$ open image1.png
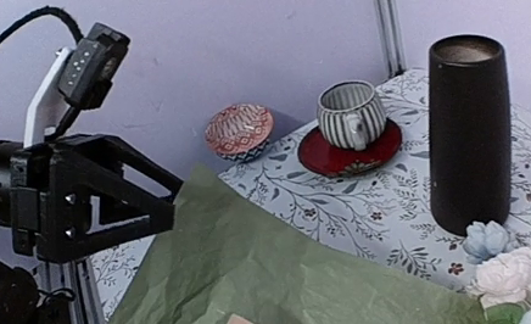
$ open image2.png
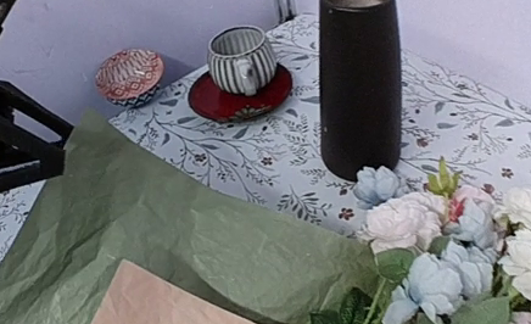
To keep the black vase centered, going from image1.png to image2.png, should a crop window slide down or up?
up
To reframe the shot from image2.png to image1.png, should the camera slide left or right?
left
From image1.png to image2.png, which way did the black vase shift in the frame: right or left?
left
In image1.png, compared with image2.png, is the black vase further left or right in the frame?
right
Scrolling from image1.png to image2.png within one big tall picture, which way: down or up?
down
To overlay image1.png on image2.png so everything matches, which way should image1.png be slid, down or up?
up
